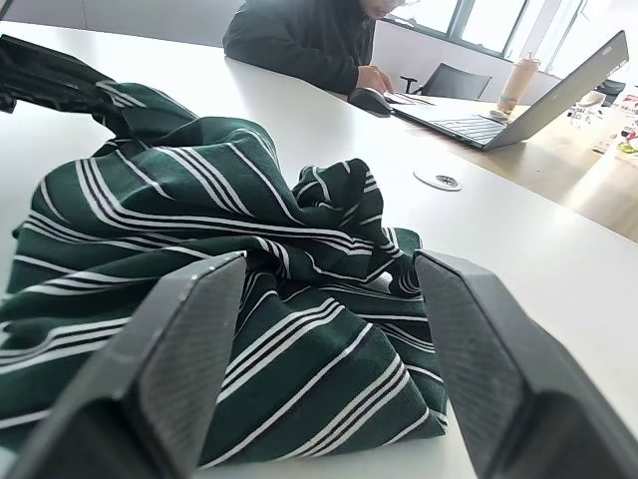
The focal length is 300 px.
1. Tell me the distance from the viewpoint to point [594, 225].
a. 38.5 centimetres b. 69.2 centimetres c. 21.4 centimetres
a
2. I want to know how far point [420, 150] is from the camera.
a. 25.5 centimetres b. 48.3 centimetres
b
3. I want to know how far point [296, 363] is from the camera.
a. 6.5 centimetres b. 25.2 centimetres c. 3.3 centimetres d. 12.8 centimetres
d
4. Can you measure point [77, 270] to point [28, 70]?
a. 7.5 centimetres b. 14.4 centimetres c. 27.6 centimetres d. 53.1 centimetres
b
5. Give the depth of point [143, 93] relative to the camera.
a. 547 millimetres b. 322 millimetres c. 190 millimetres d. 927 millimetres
c
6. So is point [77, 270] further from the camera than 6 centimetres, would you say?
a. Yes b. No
a
